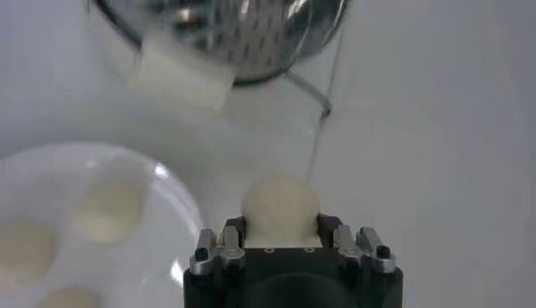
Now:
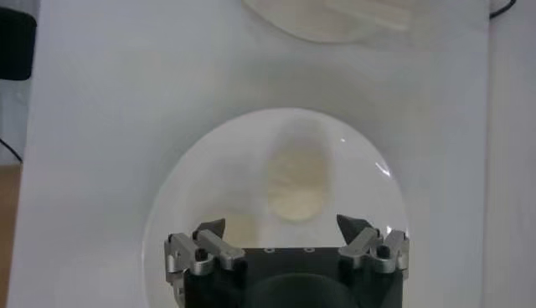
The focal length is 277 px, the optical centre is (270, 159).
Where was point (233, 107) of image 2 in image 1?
[69, 130]
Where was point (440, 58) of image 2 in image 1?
[273, 133]
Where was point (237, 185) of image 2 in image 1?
[50, 197]
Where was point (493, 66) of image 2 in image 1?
[314, 149]
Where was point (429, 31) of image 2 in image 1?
[268, 111]
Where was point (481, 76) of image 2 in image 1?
[302, 154]
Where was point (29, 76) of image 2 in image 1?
out of view
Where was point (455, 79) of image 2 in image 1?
[281, 152]
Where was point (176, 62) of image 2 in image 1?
[21, 78]
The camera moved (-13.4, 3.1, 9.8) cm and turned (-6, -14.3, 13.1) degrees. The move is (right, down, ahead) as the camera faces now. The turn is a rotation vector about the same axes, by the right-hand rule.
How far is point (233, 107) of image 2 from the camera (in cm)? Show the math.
Same point in image 1: (69, 130)
Lens distortion: small
With the camera's turn undone = (69, 130) rotated by (6, 14.3, -13.1) degrees = (154, 140)
Disparity in x = 154 - 233 = -79 px
Pixels from centre = 154 - 270 = -116 px
Depth = (focal length * move right - pixels from centre * move ahead) / disparity = (277 * (-13.4) - (-116) * 9.8) / (-79) = (-3711.8 - (-1136.8)) / (-79) = -2575 / (-79) = 32.6 cm
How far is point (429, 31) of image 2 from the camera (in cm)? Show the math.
Same point in image 1: (268, 111)
Lens distortion: small
With the camera's turn undone = (268, 111) rotated by (6, 14.3, -13.1) degrees = (324, 73)
Disparity in x = 324 - 429 = -105 px
Pixels from centre = 324 - 270 = 54 px
Depth = (focal length * move right - pixels from centre * move ahead) / disparity = (277 * (-13.4) - 54 * 9.8) / (-105) = (-3711.8 - 529.2) / (-105) = -4241 / (-105) = 40.4 cm
